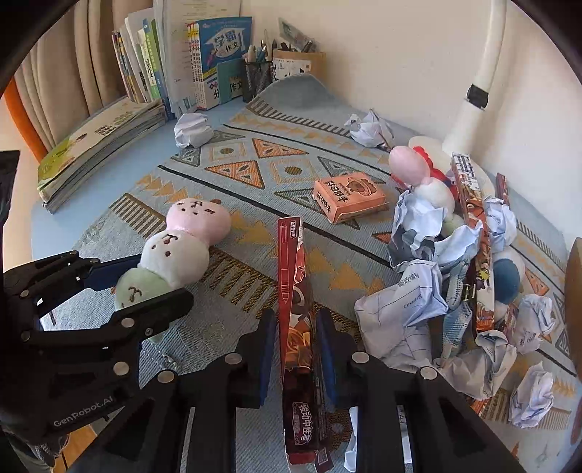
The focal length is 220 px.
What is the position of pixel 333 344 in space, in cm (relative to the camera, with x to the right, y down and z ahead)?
(1.7, 3.7, 9.0)

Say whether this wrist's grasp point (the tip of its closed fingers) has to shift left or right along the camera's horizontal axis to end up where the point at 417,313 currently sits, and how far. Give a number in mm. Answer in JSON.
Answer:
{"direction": "right", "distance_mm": 74}

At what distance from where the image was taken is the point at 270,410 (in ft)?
0.364

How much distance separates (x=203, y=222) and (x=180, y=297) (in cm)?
5.5

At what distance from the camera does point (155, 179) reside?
0.229 meters

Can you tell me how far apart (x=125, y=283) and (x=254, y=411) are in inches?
4.38

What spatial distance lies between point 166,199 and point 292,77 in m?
0.277

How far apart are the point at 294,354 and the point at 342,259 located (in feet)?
0.285

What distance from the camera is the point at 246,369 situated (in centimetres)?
7.5

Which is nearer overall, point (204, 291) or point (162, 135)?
point (204, 291)

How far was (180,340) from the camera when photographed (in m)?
0.132

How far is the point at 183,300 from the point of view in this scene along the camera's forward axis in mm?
117

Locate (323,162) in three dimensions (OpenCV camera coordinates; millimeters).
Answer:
(35, -112, 244)

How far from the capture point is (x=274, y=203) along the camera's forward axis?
0.203m

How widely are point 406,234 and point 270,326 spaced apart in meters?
0.107

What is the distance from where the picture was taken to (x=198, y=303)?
148 mm

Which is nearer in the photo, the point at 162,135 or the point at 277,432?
the point at 277,432

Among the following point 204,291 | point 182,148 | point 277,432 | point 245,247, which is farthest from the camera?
point 182,148

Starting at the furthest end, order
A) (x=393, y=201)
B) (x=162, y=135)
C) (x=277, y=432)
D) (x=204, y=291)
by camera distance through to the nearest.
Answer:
(x=162, y=135) > (x=393, y=201) > (x=204, y=291) > (x=277, y=432)

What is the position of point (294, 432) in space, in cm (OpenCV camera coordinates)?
(0.0, 8.5, 8.6)

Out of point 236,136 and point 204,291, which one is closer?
point 204,291

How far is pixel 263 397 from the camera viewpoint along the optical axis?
2.70 inches

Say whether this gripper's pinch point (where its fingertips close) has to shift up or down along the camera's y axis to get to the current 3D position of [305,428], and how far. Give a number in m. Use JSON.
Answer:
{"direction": "down", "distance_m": 0.047}

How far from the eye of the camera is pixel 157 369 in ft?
0.388

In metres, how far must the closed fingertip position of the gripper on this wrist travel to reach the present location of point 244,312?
0.038

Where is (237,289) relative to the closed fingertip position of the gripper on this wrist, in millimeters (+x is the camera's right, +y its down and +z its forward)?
(-41, -14, 25)

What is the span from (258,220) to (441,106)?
0.372m
